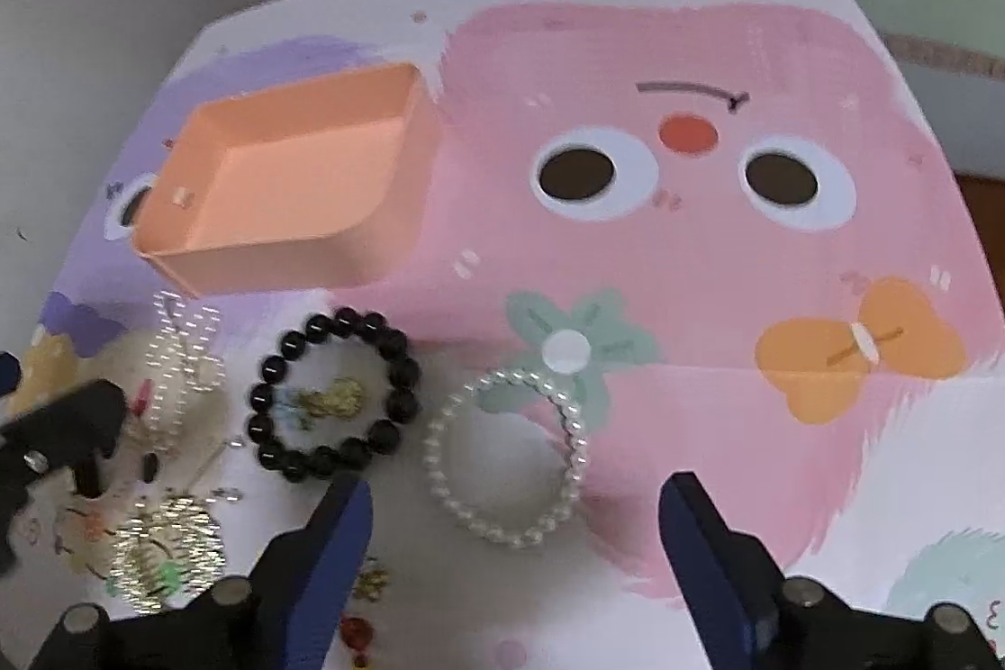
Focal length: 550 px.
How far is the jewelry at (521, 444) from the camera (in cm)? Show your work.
True size ≈ 6.9 cm
Edge pixels: (453, 513), (570, 396)
Size in the image = √((570 - 453)² + (513 - 396)²) = 165 px
Distance = focal length · true size / size in the image = 550 · 6.9 / 165 = 23.0 cm
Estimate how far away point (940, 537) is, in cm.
17.0
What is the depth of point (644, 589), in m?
0.191
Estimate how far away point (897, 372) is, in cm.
20.6
